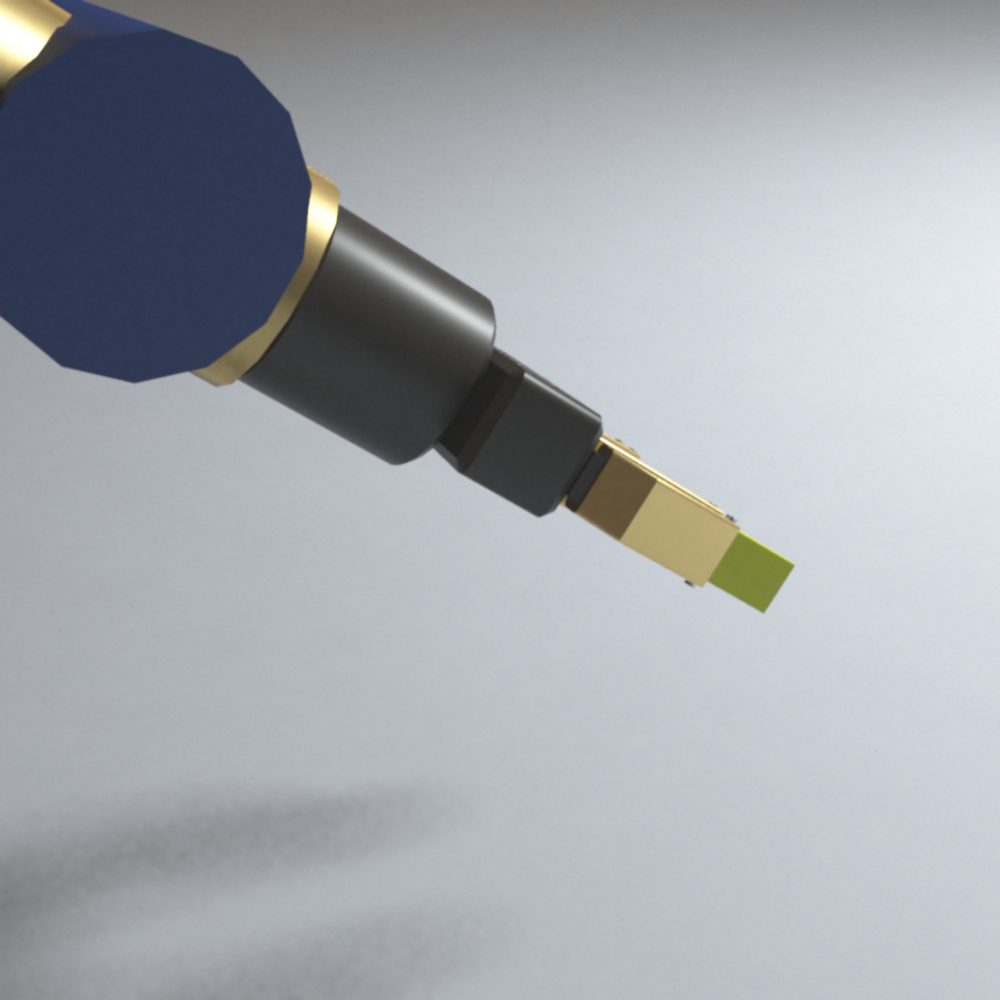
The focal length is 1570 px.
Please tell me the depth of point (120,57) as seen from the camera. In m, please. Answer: 0.446 m
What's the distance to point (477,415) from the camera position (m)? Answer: 0.530 m
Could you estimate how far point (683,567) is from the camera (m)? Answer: 0.556 m
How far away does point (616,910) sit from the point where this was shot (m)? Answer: 0.603 m
